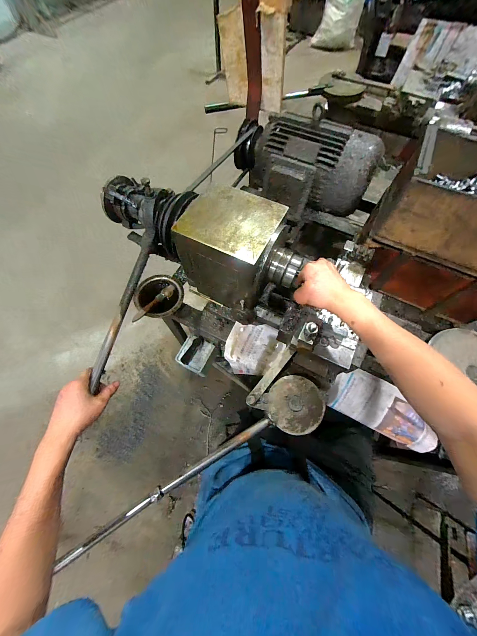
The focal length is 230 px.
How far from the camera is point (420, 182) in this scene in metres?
0.443

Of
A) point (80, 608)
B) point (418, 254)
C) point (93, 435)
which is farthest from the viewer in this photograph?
point (93, 435)

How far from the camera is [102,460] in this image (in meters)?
1.159

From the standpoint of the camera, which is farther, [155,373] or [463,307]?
[155,373]

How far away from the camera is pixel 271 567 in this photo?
216 millimetres

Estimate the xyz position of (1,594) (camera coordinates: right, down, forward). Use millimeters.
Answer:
(-256, 298, 251)

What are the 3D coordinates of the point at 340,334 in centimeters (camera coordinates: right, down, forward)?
(18.5, 3.0, 42.2)

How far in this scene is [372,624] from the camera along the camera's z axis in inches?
6.44

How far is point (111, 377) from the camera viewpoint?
127.6 centimetres

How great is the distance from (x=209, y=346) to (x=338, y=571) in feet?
1.778

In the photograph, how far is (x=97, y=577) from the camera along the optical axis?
998mm

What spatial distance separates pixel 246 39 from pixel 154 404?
147.6cm

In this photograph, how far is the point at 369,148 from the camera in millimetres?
555

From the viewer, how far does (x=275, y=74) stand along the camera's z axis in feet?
2.225

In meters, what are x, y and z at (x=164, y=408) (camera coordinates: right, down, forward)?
(-0.399, 0.493, 1.263)

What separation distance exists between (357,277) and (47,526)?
0.691m

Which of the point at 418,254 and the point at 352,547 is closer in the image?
the point at 352,547

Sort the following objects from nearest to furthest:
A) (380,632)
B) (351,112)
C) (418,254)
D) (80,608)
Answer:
(380,632), (80,608), (418,254), (351,112)

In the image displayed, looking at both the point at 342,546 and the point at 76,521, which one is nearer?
the point at 342,546

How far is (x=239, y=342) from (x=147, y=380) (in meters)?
0.910

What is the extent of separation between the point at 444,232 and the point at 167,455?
134.5 cm

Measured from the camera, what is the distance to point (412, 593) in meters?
0.195

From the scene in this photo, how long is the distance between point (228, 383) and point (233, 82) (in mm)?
1245
